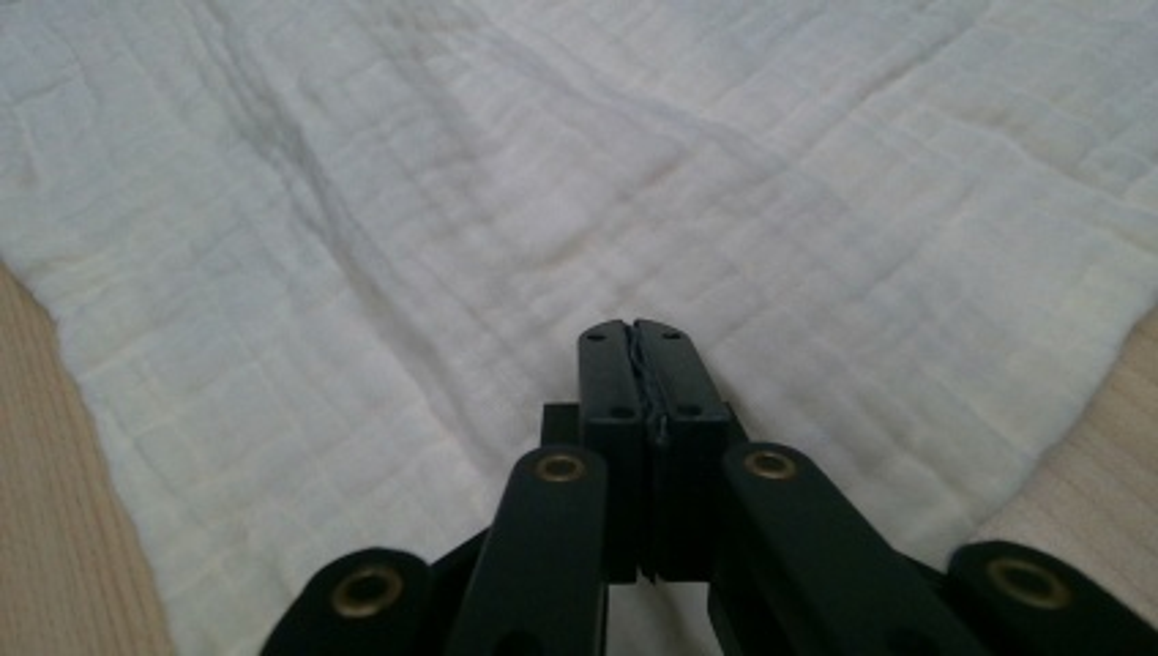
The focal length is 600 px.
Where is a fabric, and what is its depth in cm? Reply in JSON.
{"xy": [342, 195], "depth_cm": 14.1}
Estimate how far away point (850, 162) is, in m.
0.13
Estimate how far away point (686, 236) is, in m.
0.13
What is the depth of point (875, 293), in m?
0.12
